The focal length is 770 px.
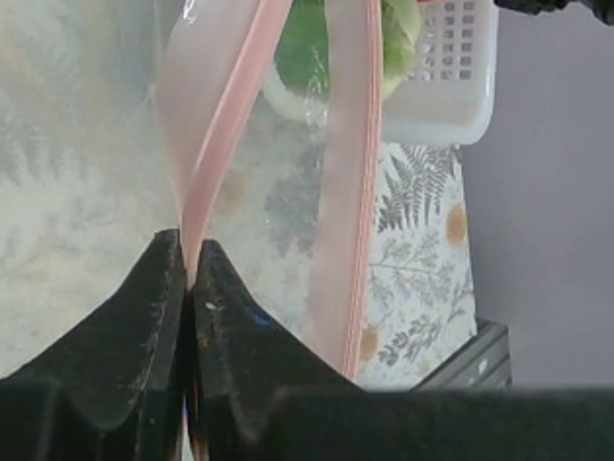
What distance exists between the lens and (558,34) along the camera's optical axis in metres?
0.73

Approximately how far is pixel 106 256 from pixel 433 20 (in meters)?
0.32

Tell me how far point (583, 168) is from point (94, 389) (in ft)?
2.45

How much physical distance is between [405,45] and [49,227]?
10.01 inches

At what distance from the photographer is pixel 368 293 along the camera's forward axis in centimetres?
66.6

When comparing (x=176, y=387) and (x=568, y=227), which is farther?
(x=568, y=227)

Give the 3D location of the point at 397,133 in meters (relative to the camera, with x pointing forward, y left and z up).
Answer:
(0.561, -0.064, 0.070)

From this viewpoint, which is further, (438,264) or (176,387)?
(438,264)

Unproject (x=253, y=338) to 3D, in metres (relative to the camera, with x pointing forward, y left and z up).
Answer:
(0.093, 0.007, -0.013)

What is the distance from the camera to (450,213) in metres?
0.78

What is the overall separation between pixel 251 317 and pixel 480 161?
0.75 meters

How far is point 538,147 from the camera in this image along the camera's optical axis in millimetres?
779

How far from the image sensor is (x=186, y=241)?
5.17 inches

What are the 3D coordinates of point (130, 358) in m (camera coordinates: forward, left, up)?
(0.085, 0.020, -0.014)

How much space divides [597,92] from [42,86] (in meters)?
0.53

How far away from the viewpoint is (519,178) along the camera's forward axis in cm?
80.2

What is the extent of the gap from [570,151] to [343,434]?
30.52 inches

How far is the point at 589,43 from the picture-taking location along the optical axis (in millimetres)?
716

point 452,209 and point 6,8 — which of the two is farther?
point 452,209

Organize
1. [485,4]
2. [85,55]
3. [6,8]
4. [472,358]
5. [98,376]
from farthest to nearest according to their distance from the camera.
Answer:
[472,358] > [485,4] > [85,55] > [6,8] > [98,376]

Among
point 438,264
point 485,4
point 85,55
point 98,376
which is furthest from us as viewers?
point 438,264

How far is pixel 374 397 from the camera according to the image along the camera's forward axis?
0.113ft

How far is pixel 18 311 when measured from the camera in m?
0.40
